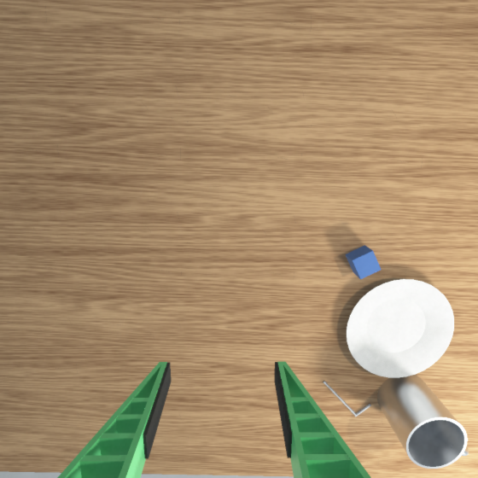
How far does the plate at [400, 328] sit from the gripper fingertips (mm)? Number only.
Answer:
424
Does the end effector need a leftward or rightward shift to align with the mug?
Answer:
right
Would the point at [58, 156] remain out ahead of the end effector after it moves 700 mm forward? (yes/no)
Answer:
no
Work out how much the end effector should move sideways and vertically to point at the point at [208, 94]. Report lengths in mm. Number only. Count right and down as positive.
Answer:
-28, -168
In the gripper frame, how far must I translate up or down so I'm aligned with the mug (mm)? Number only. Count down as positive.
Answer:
+229
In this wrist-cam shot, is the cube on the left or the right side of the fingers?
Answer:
right
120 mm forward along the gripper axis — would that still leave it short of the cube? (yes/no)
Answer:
yes
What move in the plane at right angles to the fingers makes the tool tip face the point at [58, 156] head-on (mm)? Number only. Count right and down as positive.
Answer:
-223, -93
